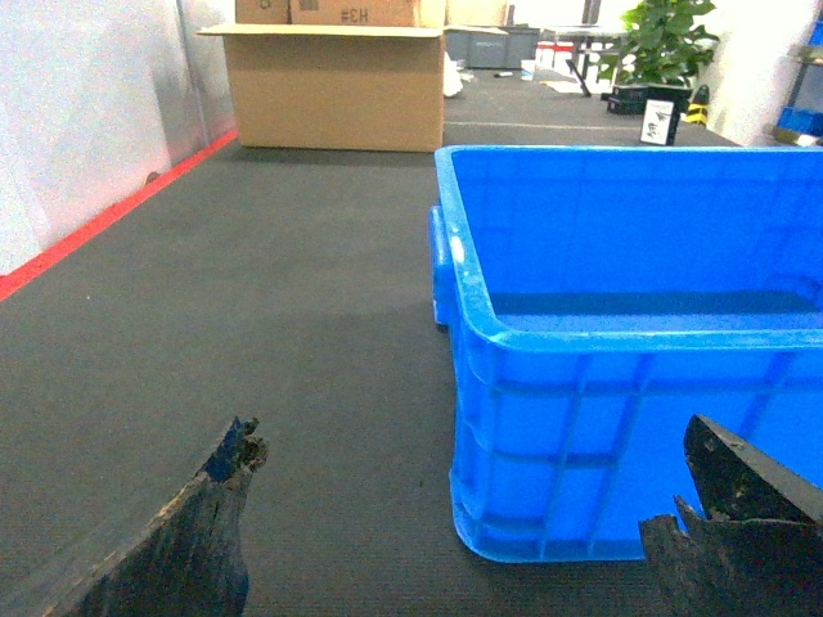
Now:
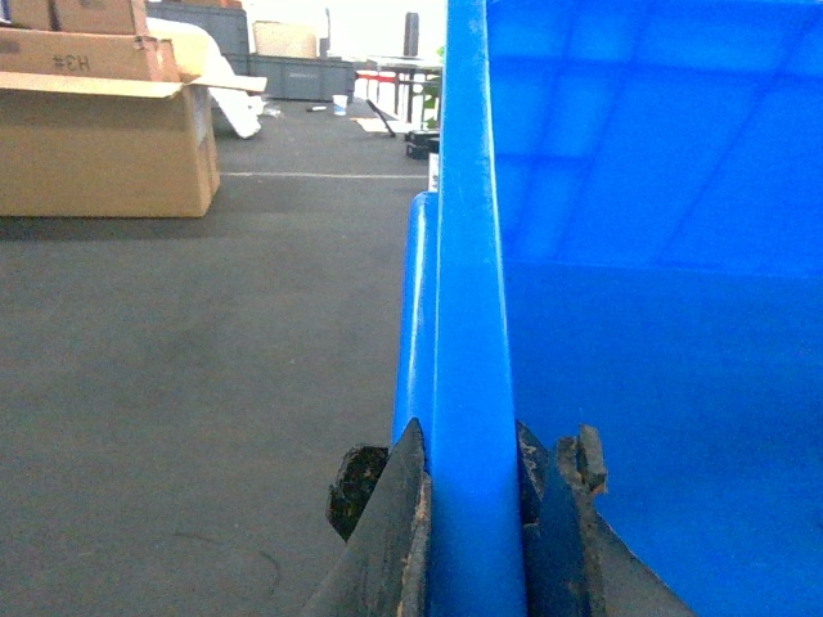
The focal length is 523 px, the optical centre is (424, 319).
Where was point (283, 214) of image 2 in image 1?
hidden
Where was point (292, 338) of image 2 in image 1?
hidden
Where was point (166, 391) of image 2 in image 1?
hidden
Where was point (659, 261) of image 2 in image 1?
out of view
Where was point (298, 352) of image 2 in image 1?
hidden
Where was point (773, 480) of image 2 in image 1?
out of view
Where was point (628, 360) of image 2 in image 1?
out of view
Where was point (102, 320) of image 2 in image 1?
[389, 220]
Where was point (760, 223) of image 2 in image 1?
out of view
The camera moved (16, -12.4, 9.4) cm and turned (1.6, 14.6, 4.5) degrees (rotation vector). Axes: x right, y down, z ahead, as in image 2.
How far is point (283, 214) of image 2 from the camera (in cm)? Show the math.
Same point in image 1: hidden, so can't triangulate
Depth by eye ≈ 112.1 cm
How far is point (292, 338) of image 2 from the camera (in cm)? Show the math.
Same point in image 1: hidden, so can't triangulate
Depth by eye ≈ 68.7 cm
